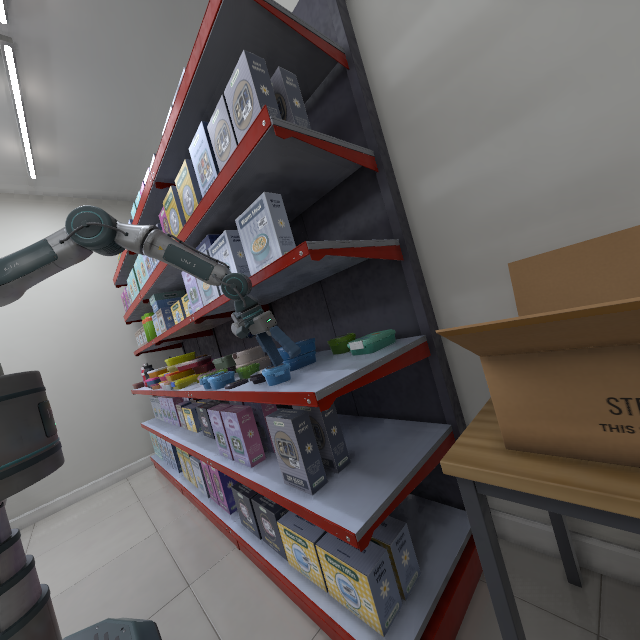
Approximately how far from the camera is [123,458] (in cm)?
260.2

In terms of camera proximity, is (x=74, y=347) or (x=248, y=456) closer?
(x=248, y=456)

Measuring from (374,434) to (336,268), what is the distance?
0.641 meters

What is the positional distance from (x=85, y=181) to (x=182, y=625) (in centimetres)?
325.5

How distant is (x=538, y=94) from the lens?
69.7 cm

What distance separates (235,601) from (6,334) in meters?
2.703

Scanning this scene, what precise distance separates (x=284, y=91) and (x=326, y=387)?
0.832 metres

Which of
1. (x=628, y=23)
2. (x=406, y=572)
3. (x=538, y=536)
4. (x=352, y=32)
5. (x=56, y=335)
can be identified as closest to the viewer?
(x=628, y=23)

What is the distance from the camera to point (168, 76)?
71.95 inches

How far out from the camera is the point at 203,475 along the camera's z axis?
157.2cm

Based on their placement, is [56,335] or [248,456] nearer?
[248,456]

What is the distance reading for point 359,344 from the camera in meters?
0.904

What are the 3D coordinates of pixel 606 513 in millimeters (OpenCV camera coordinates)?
(378, 255, 370)

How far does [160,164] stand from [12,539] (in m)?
1.335

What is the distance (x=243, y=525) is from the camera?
4.104 ft

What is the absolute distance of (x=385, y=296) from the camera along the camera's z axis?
1063mm

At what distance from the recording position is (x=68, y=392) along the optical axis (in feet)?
8.016

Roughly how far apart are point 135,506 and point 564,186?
9.275ft

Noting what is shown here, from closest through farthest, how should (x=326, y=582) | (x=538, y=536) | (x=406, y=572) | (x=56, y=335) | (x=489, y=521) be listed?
(x=489, y=521), (x=406, y=572), (x=326, y=582), (x=538, y=536), (x=56, y=335)

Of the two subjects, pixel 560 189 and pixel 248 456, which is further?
pixel 248 456

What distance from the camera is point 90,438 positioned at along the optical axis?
2480mm

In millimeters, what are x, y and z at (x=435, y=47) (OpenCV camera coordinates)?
(342, -808, 833)

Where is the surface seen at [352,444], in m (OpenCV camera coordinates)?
(0.118, 0.453, 1.023)
